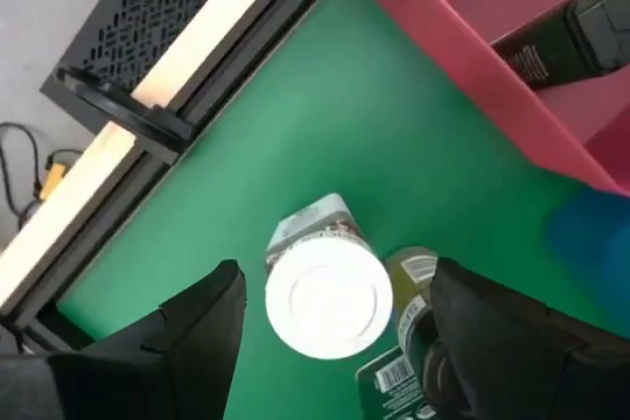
**Can you tell me which way the gripper should slide sideways to line up with the dark jar seen at <410, 280>?**
right

**In which vertical direction within the image would the gripper move toward the white-topped jar seen at <327, 291>?**
down

**Does pushing the gripper 0.03 meters ahead make its fingertips overshoot the dark jar seen at <410, 280>?**
no

